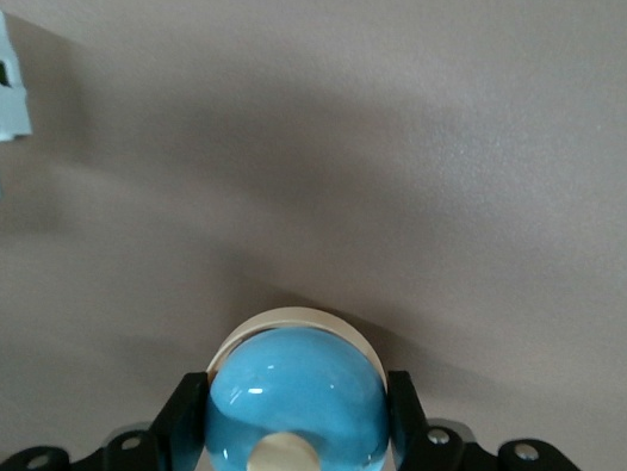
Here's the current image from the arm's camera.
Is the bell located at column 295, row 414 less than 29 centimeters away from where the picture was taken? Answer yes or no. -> yes
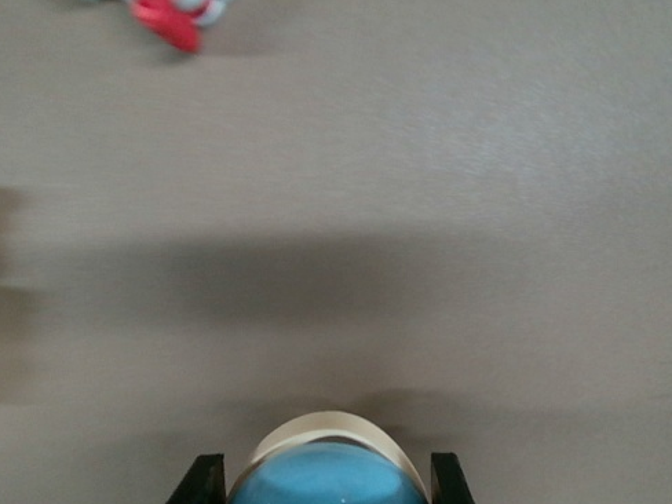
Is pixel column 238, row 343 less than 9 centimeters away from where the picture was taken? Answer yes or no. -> no
